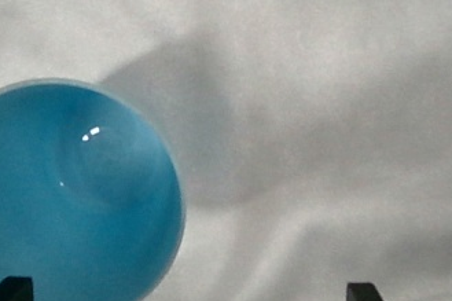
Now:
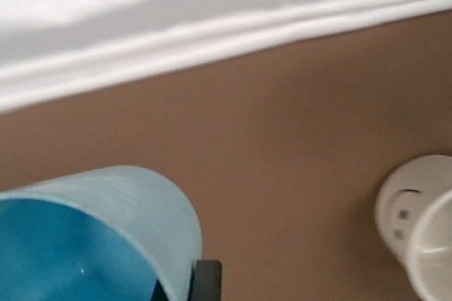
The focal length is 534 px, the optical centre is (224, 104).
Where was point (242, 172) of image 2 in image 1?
out of view
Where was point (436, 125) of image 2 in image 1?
out of view
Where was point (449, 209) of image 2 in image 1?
out of view
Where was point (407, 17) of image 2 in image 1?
out of view
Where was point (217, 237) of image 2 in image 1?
out of view
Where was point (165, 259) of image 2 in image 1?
moved
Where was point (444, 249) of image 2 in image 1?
out of view
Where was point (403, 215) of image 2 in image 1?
out of view
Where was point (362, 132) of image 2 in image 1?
out of view
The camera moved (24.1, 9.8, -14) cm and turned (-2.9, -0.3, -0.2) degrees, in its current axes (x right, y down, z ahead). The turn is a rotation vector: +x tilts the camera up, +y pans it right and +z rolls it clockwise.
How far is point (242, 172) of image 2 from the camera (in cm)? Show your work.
Same point in image 1: out of view, so can't triangulate
Depth by eye ≈ 41.2 cm
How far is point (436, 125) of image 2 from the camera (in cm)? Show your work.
Same point in image 1: out of view, so can't triangulate
Depth by eye ≈ 40.9 cm
